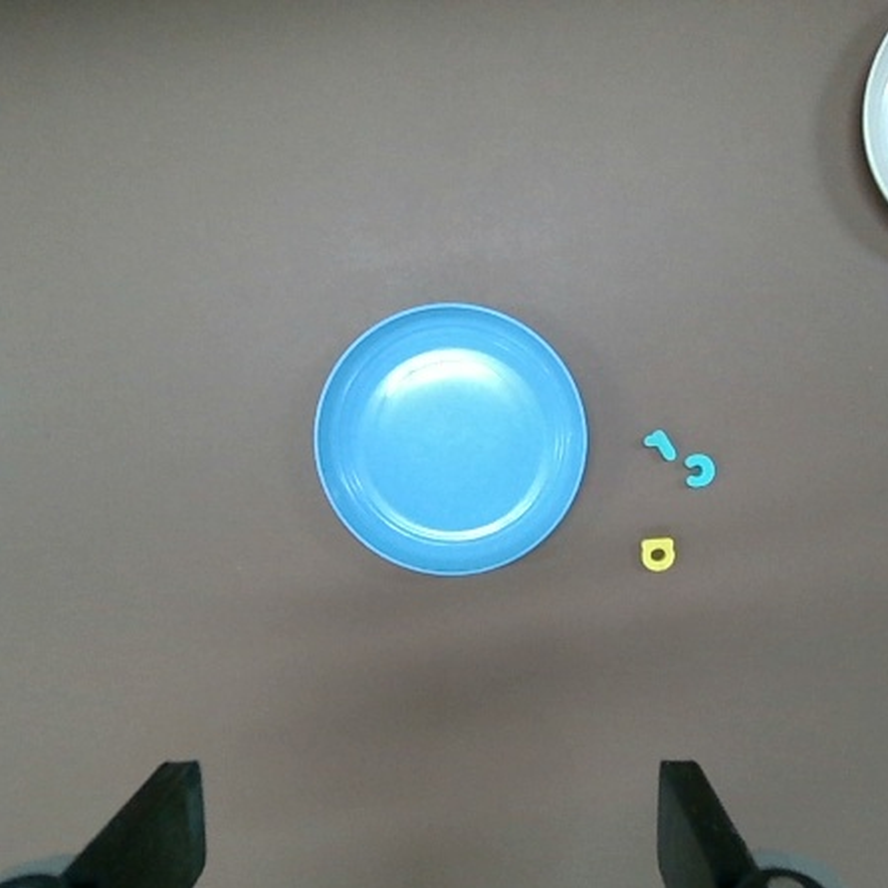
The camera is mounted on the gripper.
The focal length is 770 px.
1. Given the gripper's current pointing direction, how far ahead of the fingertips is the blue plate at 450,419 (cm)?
41.6 centimeters
